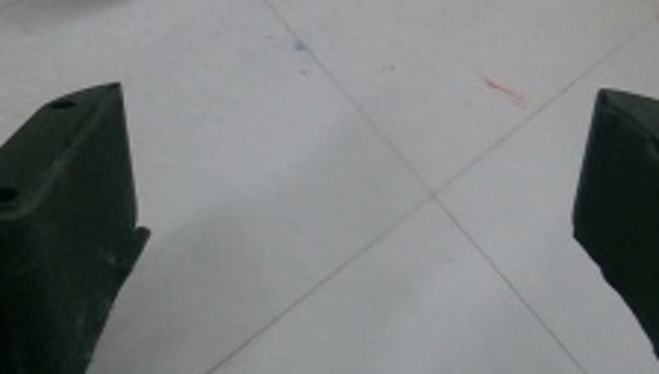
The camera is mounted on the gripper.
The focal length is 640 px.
Q1. Which has the larger distance to the camera, the spot at pixel (160, 7) or the spot at pixel (125, 242)?
A1. The spot at pixel (160, 7).

Q2. Which has the larger distance to the camera, the spot at pixel (631, 340) or the spot at pixel (348, 346)?
A2. The spot at pixel (631, 340).

Q3. Which has the larger distance to the camera, the spot at pixel (639, 86) or the spot at pixel (439, 195)?
A3. The spot at pixel (639, 86).

Q4. What depth does the camera see the spot at pixel (177, 101) at in cm?
A4. About 14.7 cm.

Q5. Between the spot at pixel (177, 101) and the spot at pixel (639, 86), what's the distance in cm?
A5. About 13.7 cm.

